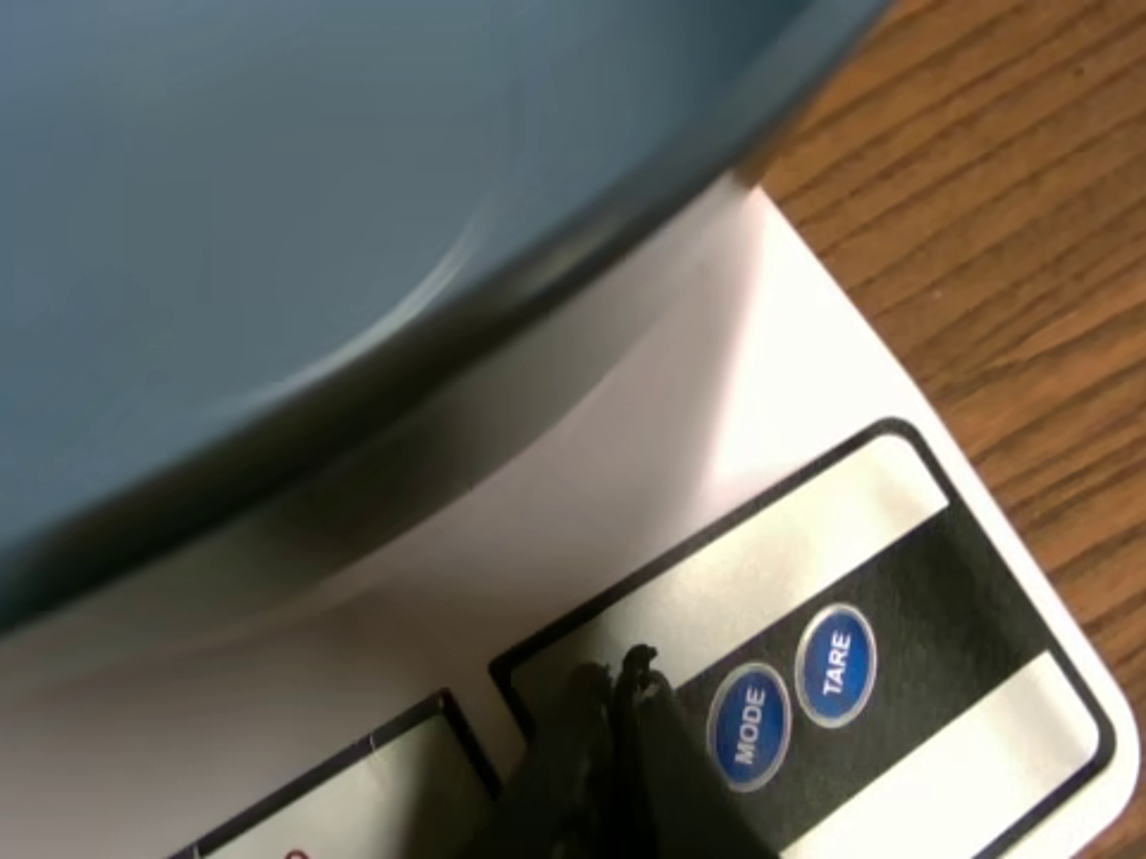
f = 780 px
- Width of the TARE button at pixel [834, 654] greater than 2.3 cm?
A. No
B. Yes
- A
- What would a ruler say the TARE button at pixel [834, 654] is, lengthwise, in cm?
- 1.6 cm.
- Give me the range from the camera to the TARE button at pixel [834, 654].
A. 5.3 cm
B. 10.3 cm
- B
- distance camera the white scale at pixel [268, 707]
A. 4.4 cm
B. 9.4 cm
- B
